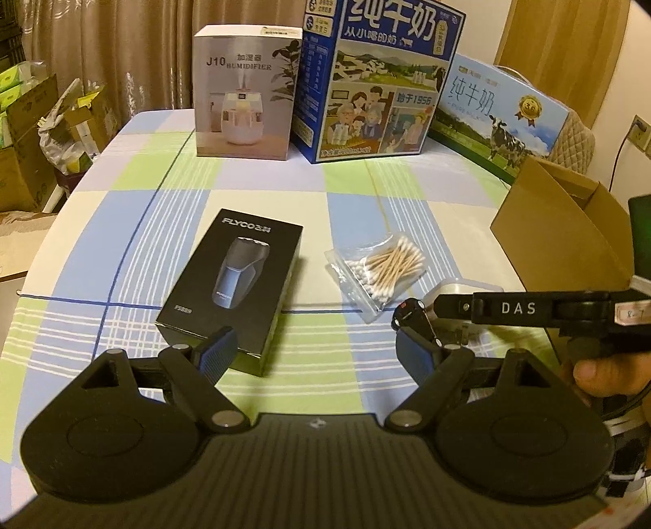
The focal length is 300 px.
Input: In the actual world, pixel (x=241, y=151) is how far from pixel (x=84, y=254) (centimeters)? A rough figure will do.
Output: 25 cm
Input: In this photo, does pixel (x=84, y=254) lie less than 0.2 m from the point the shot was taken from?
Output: no
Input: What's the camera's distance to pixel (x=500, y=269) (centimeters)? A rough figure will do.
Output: 34 cm
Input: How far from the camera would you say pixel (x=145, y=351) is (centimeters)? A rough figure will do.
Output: 21 cm
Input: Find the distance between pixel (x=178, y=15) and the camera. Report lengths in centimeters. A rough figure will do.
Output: 86 cm
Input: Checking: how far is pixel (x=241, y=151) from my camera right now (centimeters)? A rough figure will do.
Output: 40 cm
